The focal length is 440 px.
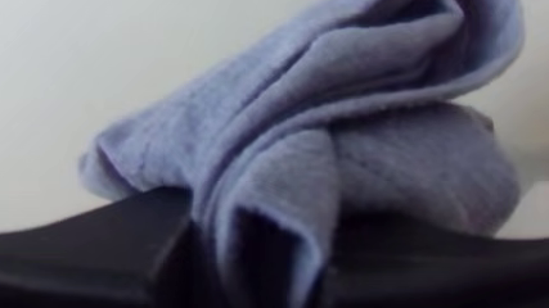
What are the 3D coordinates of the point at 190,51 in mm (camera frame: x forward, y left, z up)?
(411, 80, 97)

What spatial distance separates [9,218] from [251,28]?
1.441 ft

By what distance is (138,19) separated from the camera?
382 mm

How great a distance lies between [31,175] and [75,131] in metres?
0.104

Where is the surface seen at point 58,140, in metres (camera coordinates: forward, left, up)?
(0.463, 0.245, 0.007)

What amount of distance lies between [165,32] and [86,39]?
79 millimetres

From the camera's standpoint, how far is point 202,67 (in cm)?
42.3

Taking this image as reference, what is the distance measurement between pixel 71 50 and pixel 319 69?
15.12 inches

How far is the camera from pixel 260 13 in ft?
1.290

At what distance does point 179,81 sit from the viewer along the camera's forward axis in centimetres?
43.1

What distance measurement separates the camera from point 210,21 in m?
0.392

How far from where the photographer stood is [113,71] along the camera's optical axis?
414 millimetres

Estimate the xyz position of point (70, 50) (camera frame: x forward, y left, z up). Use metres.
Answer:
(0.393, 0.201, 0.096)

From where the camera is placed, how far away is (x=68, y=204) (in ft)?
1.743

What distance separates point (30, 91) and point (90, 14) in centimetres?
12.0

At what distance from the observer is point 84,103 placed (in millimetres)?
435

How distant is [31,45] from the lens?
1.257ft
